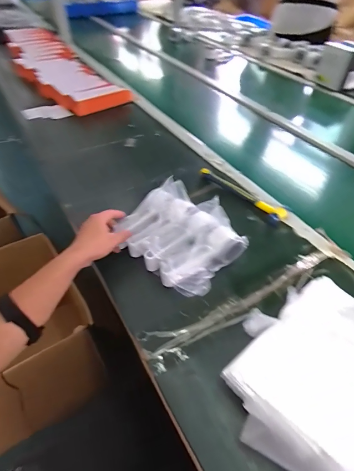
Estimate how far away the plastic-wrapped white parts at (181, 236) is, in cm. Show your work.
Edge pixels: (124, 217), (208, 291)
True span: about 21.8 cm
Span in the image = sqrt((208 - 124)^2 + (291 - 217)^2) = 112 px
Focal length: about 310 px
Depth = focal length * true span / span in the image = 310 * 21.8 / 112 = 60.3 cm
